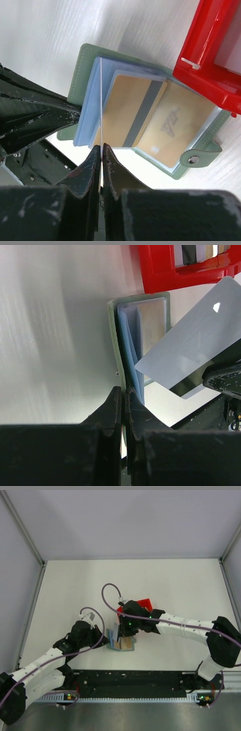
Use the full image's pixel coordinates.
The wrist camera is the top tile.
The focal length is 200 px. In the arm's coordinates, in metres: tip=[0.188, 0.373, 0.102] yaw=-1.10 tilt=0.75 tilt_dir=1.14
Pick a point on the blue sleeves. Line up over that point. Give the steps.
Blue sleeves: pixel (87, 105)
Spot straight below the gripper: (133, 125)
Error right in the image ≈ -0.032 m
Error up in the image ≈ 0.024 m
Image right, in the arm's axes = (cos(yaw), sin(yaw)) = (cos(-1.10), sin(-1.10)) = (0.454, -0.891)
Image up, in the arm's axes = (-sin(yaw), cos(yaw)) = (0.891, 0.454)
Move = error right × image right + error up × image up = -0.032 × (0.454, -0.891) + 0.024 × (0.891, 0.454) = (0.007, 0.039) m
Goal = tip + move = (0.188, 0.373) + (0.007, 0.039) = (0.195, 0.412) m
Distance to move = √(0.007² + 0.039²) = 0.040 m
Lined up before moving (within 0.02 m)? 0.040 ≥ 0.02, so no
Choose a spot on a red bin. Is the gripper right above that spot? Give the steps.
Red bin: pixel (228, 65)
Spot straight below the gripper: (133, 125)
Error right in the image ≈ 0.074 m
Error up in the image ≈ 0.062 m
Image right, in the arm's axes = (cos(yaw), sin(yaw)) = (cos(-1.10), sin(-1.10)) = (0.454, -0.891)
Image up, in the arm's axes = (-sin(yaw), cos(yaw)) = (0.891, 0.454)
Move = error right × image right + error up × image up = 0.074 × (0.454, -0.891) + 0.062 × (0.891, 0.454) = (0.089, -0.038) m
Goal = tip + move = (0.188, 0.373) + (0.089, -0.038) = (0.277, 0.335) m
Distance to move = √(0.089² + (-0.038)²) = 0.097 m
Lined up (within 0.02 m)? 0.097 ≥ 0.02, so no
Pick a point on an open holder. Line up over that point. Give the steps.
Open holder: pixel (80, 65)
Spot straight below the gripper: (133, 125)
Error right in the image ≈ -0.036 m
Error up in the image ≈ 0.059 m
Image right, in the arm's axes = (cos(yaw), sin(yaw)) = (cos(-1.10), sin(-1.10)) = (0.454, -0.891)
Image up, in the arm's axes = (-sin(yaw), cos(yaw)) = (0.891, 0.454)
Move = error right × image right + error up × image up = -0.036 × (0.454, -0.891) + 0.059 × (0.891, 0.454) = (0.036, 0.059) m
Goal = tip + move = (0.188, 0.373) + (0.036, 0.059) = (0.224, 0.432) m
Distance to move = √(0.036² + 0.059²) = 0.069 m
Lined up before moving (within 0.02 m)? 0.069 ≥ 0.02, so no
